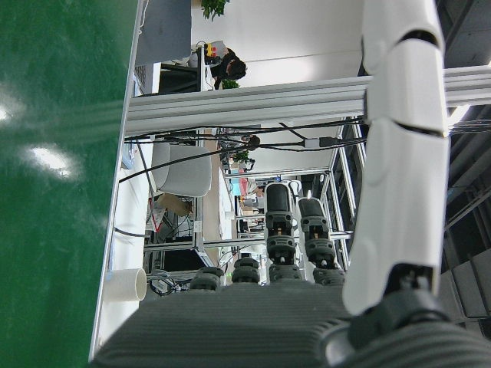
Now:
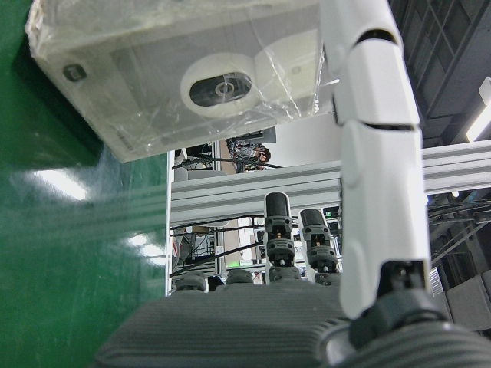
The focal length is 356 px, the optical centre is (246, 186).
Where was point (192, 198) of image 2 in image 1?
[155, 110]
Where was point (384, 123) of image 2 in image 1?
moved
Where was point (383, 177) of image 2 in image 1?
moved
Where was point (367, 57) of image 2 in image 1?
moved
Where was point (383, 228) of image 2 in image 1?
moved
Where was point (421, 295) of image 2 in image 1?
on the gripper
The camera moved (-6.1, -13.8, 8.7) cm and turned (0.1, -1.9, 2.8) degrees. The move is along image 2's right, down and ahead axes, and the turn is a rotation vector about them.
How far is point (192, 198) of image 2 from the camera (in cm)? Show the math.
Same point in image 1: (155, 110)
Lens distortion: small
Corrected for the turn = (155, 110) rotated by (-0.1, 1.9, -2.8) degrees = (164, 115)
Parallax in y = 115 - 198 = -83 px
Pixels from centre = 115 - 186 = -71 px
Depth = (focal length * move down - pixels from centre * move ahead) / parallax = (356 * (-13.8) - (-71) * 8.7) / (-83) = (-4912.8 - (-617.7)) / (-83) = -4295.1 / (-83) = 51.7 cm
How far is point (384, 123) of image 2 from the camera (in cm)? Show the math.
Same point in image 1: it moved, so can't triangulate
Depth by eye ~ 8.7 cm
